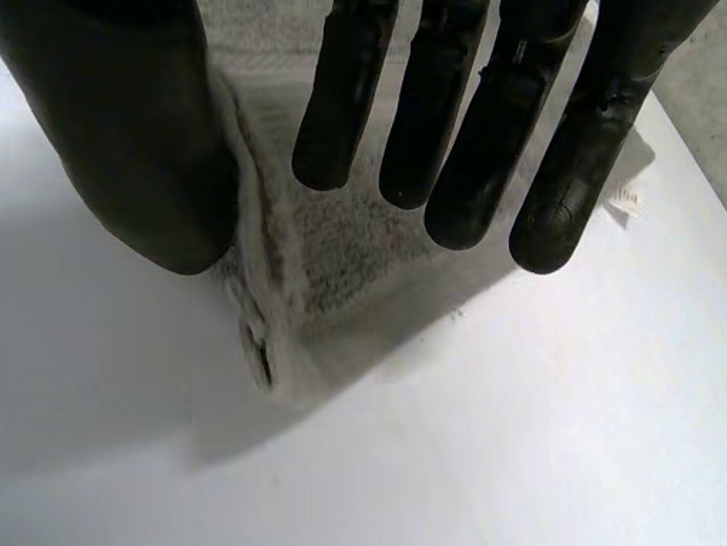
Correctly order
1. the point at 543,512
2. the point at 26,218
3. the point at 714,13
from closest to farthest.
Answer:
the point at 26,218 < the point at 543,512 < the point at 714,13

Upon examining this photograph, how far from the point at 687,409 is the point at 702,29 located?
42.2 centimetres

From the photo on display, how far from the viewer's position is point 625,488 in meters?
0.27

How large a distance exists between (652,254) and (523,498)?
0.724 feet

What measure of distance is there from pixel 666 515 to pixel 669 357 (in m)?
0.10

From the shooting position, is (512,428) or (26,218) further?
(512,428)

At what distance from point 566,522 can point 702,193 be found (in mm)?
412

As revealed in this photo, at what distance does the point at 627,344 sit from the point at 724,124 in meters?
0.37

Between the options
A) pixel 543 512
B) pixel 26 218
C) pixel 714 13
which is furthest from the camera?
pixel 714 13

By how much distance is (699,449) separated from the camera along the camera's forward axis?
0.32 meters

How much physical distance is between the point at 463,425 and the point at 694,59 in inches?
20.53

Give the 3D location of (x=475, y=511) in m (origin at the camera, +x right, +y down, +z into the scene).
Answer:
(0.045, 0.095, 0.225)

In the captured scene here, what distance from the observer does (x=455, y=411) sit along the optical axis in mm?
237

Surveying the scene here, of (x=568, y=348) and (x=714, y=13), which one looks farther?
(x=714, y=13)

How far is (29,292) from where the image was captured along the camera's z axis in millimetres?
174

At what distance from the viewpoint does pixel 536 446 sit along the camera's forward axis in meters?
0.25

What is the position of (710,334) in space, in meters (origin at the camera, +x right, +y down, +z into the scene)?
(0.243, 0.043, 0.389)

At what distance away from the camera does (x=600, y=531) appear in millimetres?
255

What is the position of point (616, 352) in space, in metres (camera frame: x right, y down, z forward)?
(0.141, 0.044, 0.310)

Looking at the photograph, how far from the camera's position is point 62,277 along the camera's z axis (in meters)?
0.18

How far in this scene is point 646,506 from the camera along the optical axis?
27.7 cm

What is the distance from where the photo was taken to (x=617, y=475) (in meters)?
0.28

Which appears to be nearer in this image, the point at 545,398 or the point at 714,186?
the point at 545,398
